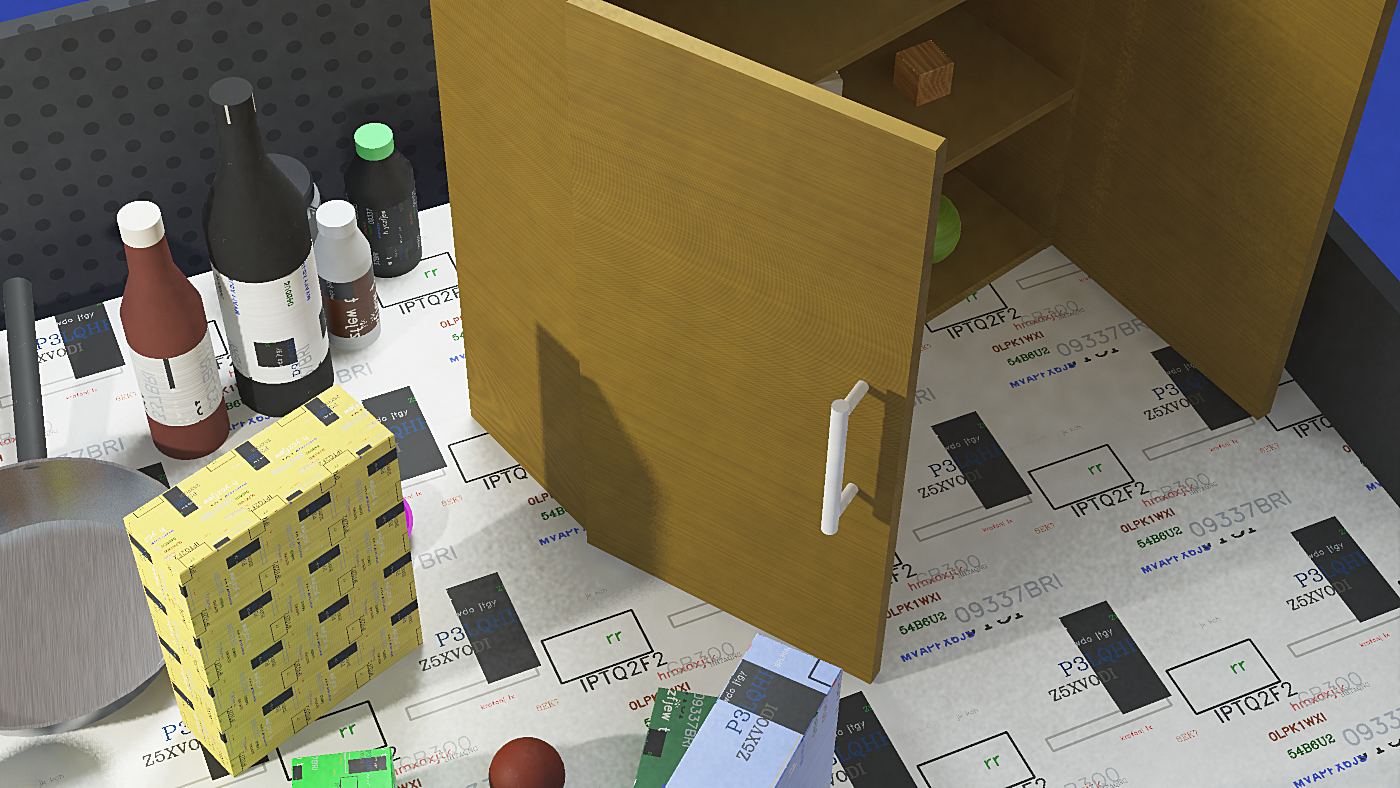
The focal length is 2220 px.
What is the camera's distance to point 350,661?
5.056ft

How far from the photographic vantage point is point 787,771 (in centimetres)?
120.2

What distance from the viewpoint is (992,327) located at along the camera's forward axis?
5.943 feet

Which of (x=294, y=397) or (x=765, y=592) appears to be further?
(x=294, y=397)

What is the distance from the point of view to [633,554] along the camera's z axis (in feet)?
5.353

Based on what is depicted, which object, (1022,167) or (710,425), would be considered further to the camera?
(1022,167)

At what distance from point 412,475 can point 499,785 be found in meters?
0.312

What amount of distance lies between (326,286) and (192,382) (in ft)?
0.466

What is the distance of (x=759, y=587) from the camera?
157.0 centimetres

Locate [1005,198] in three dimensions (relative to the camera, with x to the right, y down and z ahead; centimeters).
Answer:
(25.9, -16.6, 188.3)

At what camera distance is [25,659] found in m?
1.579

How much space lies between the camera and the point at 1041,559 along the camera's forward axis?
1.654m

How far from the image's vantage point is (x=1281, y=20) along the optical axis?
1522 mm

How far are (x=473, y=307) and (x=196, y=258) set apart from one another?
0.417 meters

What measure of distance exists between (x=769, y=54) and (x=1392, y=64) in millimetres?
1927

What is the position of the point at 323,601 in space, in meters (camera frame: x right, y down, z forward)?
(-0.250, 0.138, 1.475)

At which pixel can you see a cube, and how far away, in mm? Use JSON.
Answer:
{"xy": [923, 73], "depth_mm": 1700}

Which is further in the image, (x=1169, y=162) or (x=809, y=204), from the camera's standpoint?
(x=1169, y=162)
